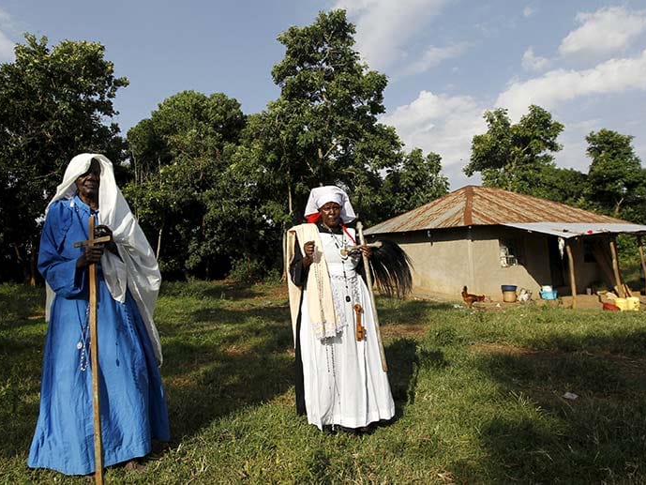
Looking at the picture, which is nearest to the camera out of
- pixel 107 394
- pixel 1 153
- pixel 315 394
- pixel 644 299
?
pixel 107 394

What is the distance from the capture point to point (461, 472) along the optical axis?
115 inches

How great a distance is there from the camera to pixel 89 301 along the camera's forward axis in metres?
2.71

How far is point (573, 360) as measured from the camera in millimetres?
5361

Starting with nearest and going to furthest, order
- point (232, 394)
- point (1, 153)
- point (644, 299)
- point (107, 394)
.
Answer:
point (107, 394) → point (232, 394) → point (644, 299) → point (1, 153)

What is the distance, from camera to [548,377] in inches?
190

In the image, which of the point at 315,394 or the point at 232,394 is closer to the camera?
the point at 315,394

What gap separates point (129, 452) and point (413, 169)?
56.1ft

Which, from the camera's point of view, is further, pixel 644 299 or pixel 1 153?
pixel 1 153

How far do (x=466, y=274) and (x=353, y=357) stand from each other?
1071 centimetres

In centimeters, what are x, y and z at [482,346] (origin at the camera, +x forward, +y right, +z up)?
(658, 243, -159)

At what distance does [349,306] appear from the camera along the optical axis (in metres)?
3.43

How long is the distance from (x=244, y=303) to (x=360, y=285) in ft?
31.1

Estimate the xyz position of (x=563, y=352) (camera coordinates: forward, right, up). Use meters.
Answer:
(6.19, 3.44, -1.57)

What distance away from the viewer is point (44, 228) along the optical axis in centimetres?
276

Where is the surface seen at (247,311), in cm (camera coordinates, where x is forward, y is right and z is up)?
(1089, -192, -175)

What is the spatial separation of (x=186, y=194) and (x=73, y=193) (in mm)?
15968

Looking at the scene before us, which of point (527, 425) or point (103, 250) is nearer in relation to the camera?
point (103, 250)

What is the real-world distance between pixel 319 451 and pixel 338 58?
619 inches

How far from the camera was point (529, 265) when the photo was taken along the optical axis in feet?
44.5

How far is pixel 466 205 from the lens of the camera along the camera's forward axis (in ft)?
46.5

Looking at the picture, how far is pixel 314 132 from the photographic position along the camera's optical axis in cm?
1449

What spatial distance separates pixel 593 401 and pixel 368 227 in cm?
1550
